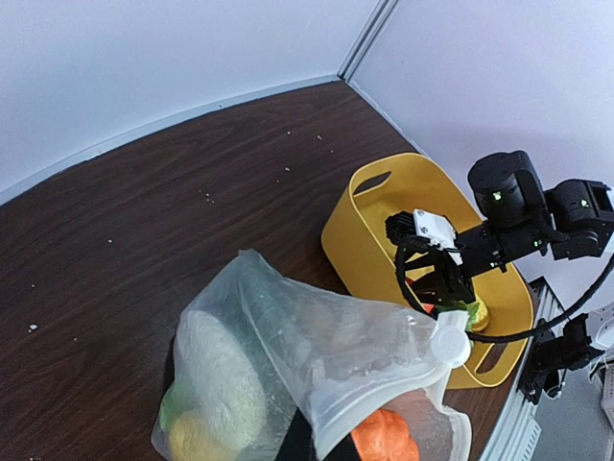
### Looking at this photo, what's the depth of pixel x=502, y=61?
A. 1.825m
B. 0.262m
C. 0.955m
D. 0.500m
D. 0.500m

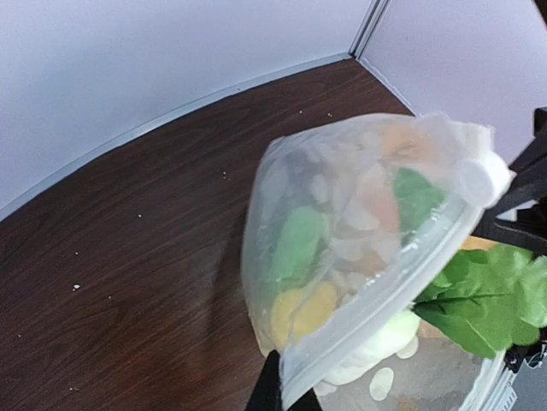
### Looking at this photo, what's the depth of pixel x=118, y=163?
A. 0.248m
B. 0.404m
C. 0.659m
B. 0.404m

